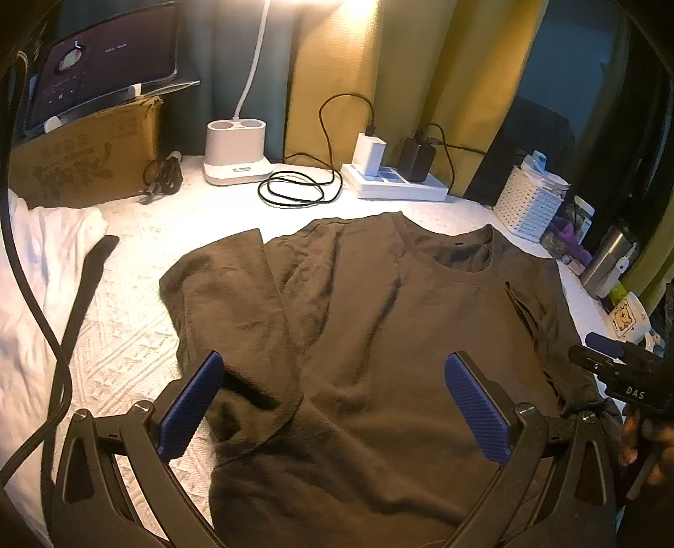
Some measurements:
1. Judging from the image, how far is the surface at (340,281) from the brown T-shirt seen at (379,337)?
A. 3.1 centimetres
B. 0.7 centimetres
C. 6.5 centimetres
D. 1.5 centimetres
C
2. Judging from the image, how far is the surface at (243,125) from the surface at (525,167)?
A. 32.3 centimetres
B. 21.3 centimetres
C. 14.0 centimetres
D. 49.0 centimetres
D
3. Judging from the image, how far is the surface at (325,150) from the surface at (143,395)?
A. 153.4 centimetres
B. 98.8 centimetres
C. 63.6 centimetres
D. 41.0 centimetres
D
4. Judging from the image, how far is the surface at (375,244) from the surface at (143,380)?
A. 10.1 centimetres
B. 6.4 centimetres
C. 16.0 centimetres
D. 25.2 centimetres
D
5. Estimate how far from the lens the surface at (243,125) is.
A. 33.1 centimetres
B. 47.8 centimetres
A
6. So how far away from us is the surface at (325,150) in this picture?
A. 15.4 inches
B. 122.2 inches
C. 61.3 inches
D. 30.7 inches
A
